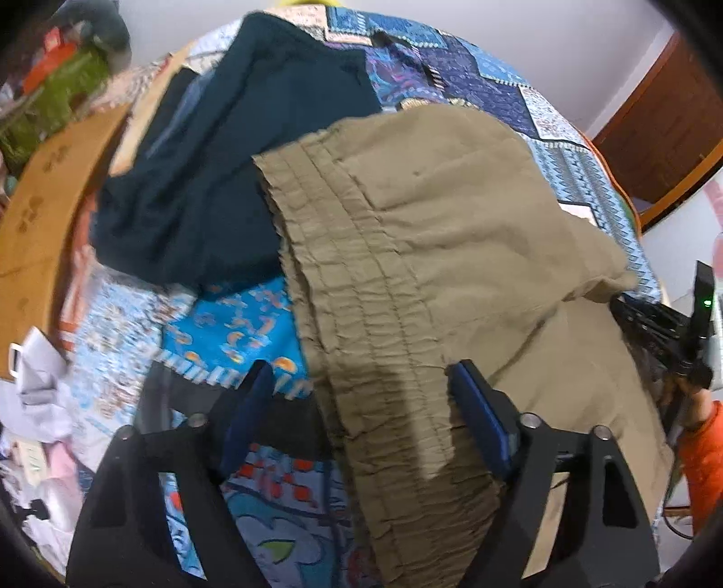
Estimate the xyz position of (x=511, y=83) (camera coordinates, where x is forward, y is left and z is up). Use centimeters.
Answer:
(36.8, -28.8, 40.3)

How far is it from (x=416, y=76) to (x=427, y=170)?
0.341m

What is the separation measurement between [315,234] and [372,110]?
19.4 cm

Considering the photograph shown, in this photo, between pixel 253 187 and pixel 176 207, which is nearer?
pixel 176 207

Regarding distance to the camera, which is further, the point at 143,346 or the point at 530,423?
the point at 143,346

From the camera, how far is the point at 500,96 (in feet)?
1.207

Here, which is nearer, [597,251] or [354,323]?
[354,323]

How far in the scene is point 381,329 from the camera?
116mm

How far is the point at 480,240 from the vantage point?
5.72 inches

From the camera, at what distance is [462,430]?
92 mm

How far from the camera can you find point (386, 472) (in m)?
0.087

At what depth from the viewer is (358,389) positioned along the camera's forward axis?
0.341 feet

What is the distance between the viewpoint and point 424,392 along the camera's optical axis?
0.102 metres

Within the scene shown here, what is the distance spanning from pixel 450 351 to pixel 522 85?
57.2 centimetres

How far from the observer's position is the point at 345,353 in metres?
0.111

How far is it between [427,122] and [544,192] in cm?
10.8

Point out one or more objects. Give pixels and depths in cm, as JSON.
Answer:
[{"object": "dark garment", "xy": [234, 150], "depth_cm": 19.5}, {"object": "khaki pants", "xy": [452, 217], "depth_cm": 14.8}]

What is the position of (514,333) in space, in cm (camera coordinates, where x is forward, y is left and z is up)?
(12.6, -7.8, -2.2)
